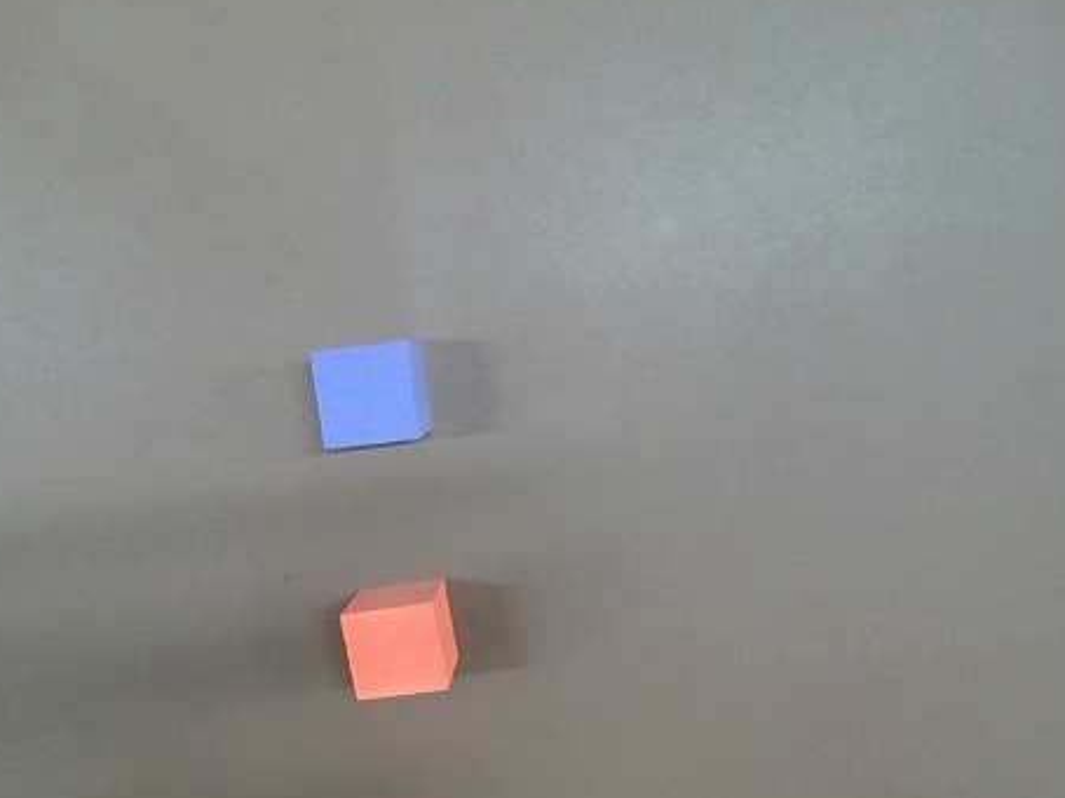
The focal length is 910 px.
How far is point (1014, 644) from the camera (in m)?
0.619
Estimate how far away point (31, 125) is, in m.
0.587
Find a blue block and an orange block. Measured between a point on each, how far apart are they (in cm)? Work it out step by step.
Blue block: pixel (367, 386), depth ≈ 54.9 cm
Orange block: pixel (399, 627), depth ≈ 58.6 cm
Difference in the image plane ≈ 15.0 cm
Depth difference = 58.6 - 54.9 = 3.7 cm
Straight-line distance = √(difference in the image plane² + depth difference²) = √(15.0² + 3.7²) = 15.4 cm
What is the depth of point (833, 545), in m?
0.613
